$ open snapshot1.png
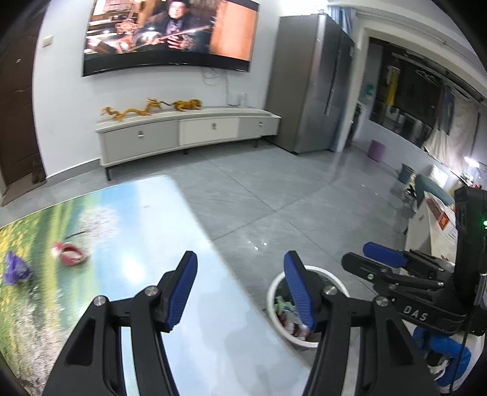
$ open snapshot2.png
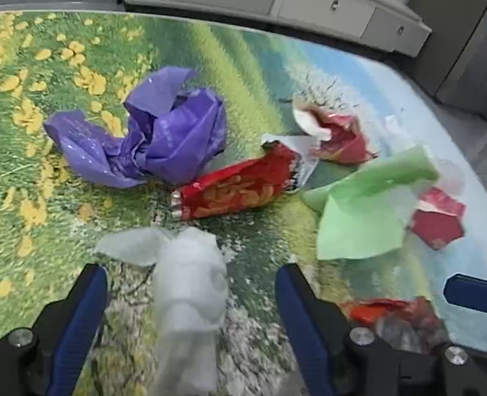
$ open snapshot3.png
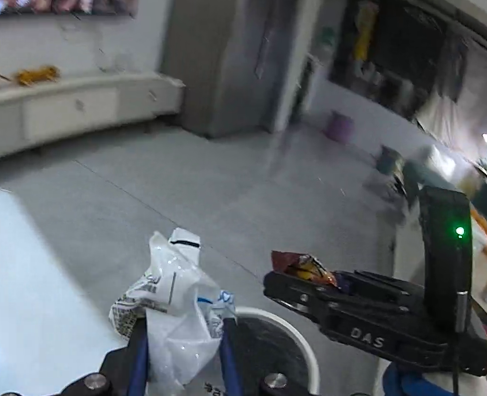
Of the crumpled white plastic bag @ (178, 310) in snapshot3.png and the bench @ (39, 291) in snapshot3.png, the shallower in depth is the crumpled white plastic bag.
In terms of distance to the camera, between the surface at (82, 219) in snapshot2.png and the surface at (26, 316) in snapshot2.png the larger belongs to the surface at (82, 219) in snapshot2.png.
